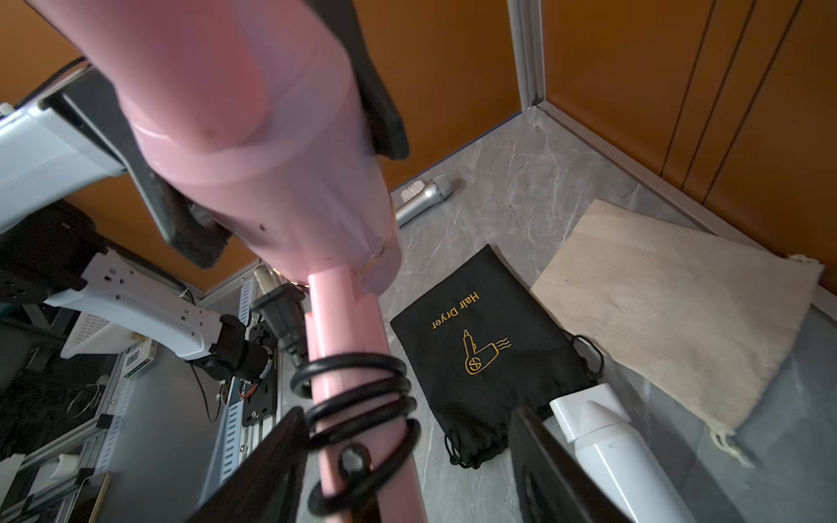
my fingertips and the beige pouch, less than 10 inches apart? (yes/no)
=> No.
